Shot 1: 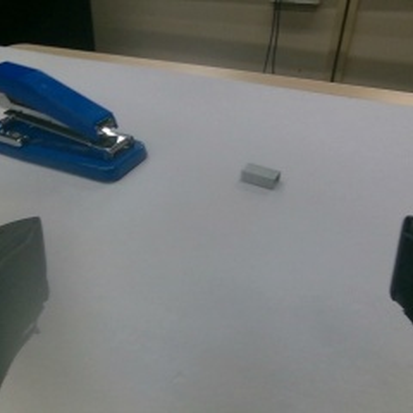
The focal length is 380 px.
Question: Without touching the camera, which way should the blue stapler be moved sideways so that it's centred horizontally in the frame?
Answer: right

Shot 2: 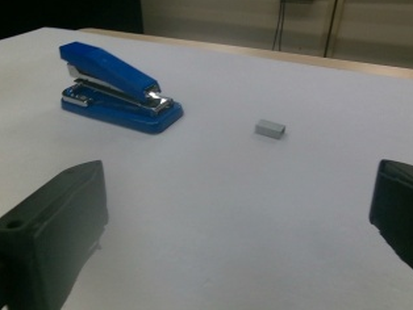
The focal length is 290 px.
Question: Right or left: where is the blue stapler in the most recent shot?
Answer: left

